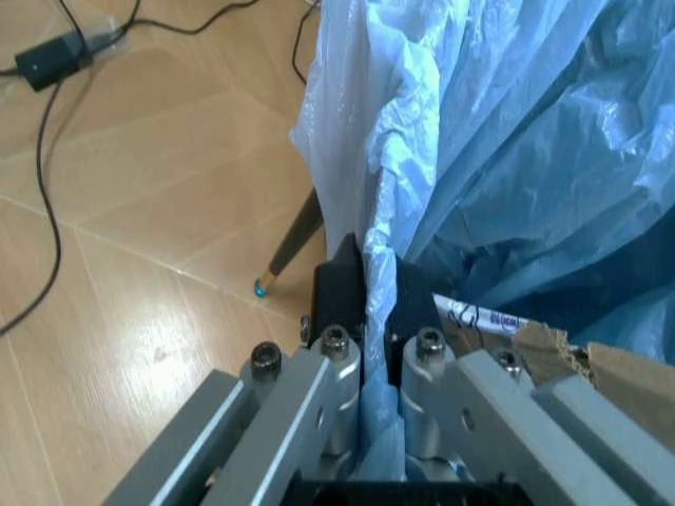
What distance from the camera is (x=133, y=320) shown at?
2.237ft

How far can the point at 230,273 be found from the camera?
2.557ft

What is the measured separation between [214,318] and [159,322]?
10.7 cm

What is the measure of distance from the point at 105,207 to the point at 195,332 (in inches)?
10.79

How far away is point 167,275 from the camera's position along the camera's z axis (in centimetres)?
72.7

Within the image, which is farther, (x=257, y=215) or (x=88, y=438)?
(x=257, y=215)

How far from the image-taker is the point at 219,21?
3.068 feet

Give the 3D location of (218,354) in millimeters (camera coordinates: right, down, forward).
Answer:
(-251, 158, 727)

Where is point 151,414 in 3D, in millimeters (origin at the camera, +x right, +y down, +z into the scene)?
(-357, 230, 655)

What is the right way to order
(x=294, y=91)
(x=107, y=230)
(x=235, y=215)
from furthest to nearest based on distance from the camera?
(x=294, y=91), (x=235, y=215), (x=107, y=230)

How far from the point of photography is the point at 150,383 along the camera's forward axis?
0.667 metres

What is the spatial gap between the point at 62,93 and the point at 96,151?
0.402 ft

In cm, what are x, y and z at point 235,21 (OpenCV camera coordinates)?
(-28.4, -49.4, 95.5)

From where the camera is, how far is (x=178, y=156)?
80.1cm

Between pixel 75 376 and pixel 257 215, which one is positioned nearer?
pixel 75 376

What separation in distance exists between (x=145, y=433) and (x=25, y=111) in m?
0.558

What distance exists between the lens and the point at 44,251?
2.145 ft

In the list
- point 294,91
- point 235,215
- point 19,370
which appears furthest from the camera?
point 294,91

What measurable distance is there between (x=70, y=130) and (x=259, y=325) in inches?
20.20

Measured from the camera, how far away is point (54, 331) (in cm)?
62.9

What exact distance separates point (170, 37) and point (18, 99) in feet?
1.104

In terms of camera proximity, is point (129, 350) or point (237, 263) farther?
point (237, 263)

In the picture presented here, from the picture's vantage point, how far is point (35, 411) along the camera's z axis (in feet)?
1.941
